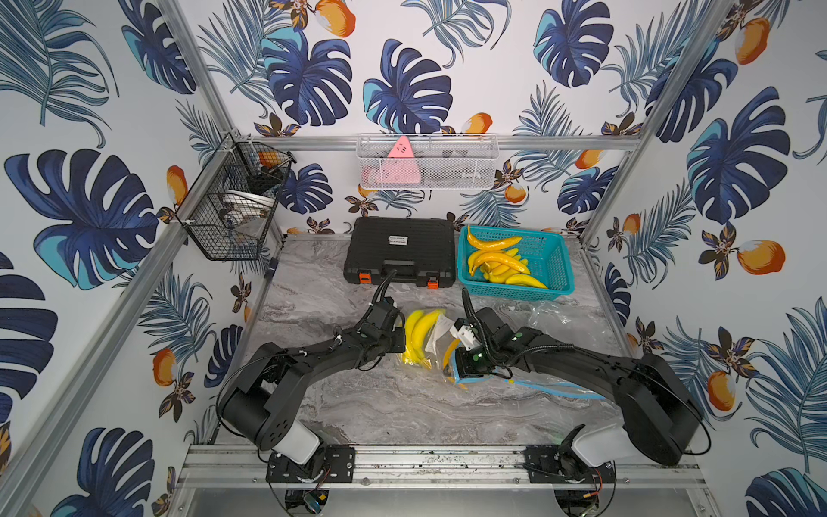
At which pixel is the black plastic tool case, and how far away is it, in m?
(397, 251), 1.103 m
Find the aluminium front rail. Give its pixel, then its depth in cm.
(467, 469), 76.1 cm
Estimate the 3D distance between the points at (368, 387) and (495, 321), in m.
0.41
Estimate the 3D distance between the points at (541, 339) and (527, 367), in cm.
6.1
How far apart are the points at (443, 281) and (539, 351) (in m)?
0.49
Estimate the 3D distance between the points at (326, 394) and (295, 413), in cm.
41.1
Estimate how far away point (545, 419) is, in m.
0.83
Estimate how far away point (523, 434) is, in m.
0.81
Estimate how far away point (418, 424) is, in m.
0.82
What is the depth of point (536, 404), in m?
0.86
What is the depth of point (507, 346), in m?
0.66
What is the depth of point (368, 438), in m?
0.80
